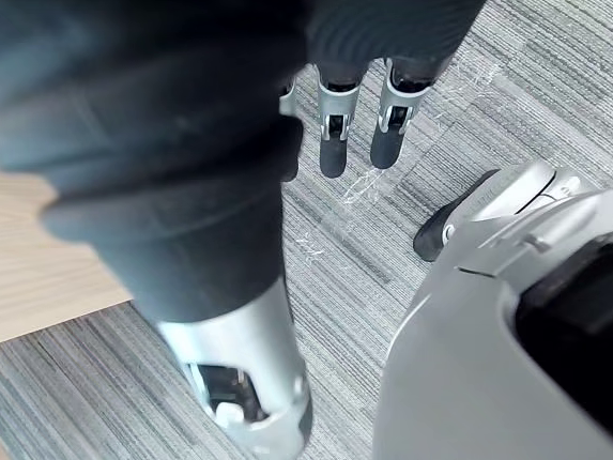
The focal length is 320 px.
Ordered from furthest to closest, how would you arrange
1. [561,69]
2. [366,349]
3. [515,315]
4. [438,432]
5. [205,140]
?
[366,349]
[561,69]
[515,315]
[438,432]
[205,140]

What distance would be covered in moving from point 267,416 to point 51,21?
0.240 feet

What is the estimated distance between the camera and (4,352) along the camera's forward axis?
943 mm

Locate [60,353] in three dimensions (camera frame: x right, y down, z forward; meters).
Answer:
(-0.689, 0.346, 0.866)

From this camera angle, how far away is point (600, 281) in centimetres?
10.3

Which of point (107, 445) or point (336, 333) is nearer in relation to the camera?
point (336, 333)

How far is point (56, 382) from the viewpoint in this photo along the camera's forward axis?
885mm

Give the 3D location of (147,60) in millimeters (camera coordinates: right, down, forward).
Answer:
(-17, -18, 35)

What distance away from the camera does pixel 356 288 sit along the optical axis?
61.3 cm

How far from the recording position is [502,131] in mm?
528

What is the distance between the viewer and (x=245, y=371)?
60 millimetres

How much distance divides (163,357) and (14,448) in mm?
675

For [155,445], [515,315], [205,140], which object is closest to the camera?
[205,140]

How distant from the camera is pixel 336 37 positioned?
66 mm

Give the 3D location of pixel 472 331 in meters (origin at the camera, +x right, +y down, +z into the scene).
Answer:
(0.049, 0.030, 0.097)

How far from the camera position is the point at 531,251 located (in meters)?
0.123

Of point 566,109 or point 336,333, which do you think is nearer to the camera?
point 566,109

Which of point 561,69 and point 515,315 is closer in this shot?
point 515,315

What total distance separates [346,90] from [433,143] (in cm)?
44.9

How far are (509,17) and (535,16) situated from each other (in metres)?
0.035

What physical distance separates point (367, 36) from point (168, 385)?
2.916 feet

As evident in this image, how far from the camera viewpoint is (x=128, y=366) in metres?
0.796

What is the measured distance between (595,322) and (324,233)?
526 millimetres
